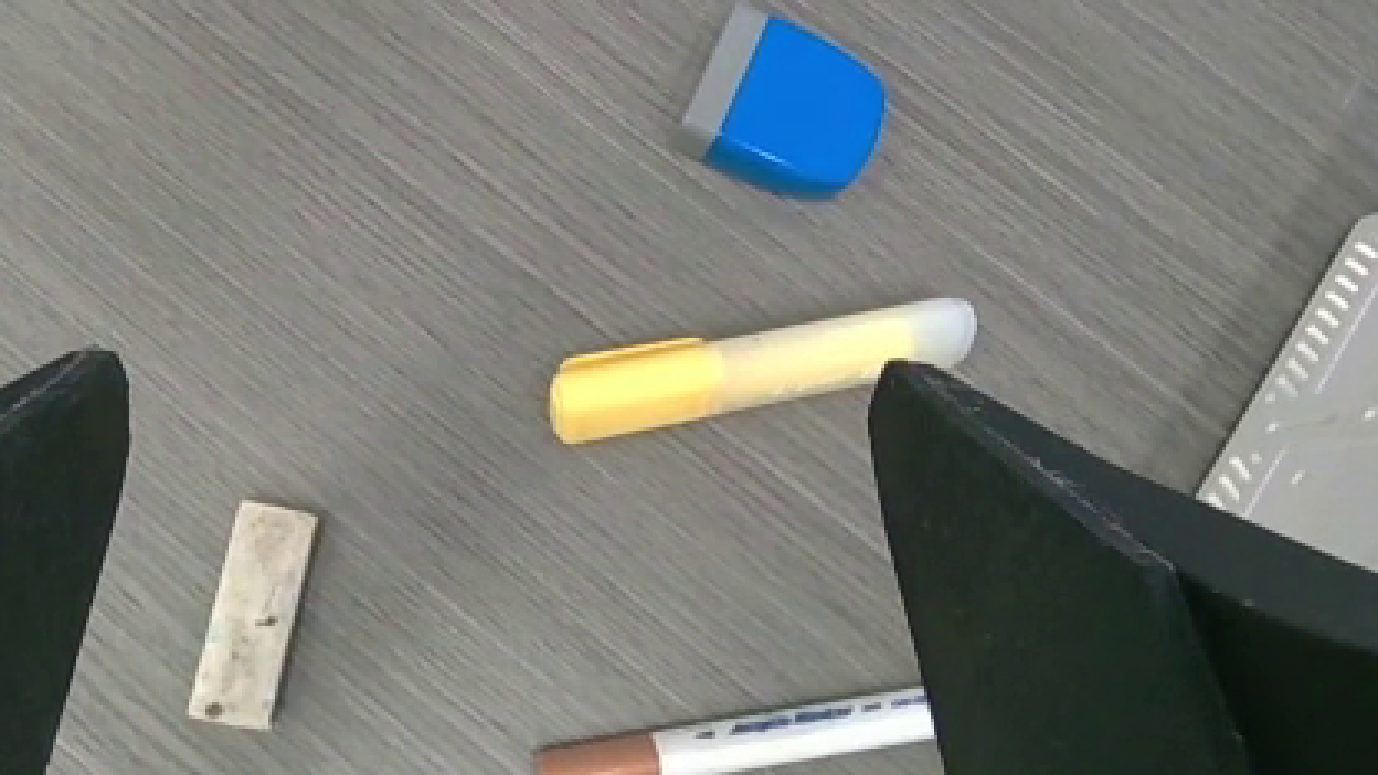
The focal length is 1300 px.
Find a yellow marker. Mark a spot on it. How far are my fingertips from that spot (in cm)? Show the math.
Where the fingertips would meet: at (490, 387), depth ≈ 14.9 cm
Yellow marker: at (756, 372), depth ≈ 34.2 cm
Forward = object depth - fingertip depth = 34.2 - 14.9 = 19.3 cm
Right of the fingertips ≈ 6.6 cm
Down from the fingertips ≈ 1.9 cm
Straight-line distance = √(forward² + right² + down²) = √(19.3² + 6.6² + 1.9²) = 20.5 cm
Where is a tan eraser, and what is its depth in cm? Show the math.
Location: (250, 614)
Edges: (228, 724), (281, 505)
Span in pixels = √((281 - 228)² + (724 - 505)²) = 225 px
Real span ≈ 5.4 cm
Distance = focal length · real span / span in pixels = 1300 · 5.4 / 225 = 31.2 cm
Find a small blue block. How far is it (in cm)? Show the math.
Location: (790, 101)
Edges: (704, 72), (872, 151)
Span in pixels = √((872 - 704)² + (151 - 72)²) = 186 px
Real span ≈ 5.2 cm
Distance = focal length · real span / span in pixels = 1300 · 5.2 / 186 = 36.3 cm
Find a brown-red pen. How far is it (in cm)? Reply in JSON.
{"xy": [746, 746], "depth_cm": 32.7}
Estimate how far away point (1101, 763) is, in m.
0.09
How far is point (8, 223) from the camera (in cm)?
35.3
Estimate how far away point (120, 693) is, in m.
0.33
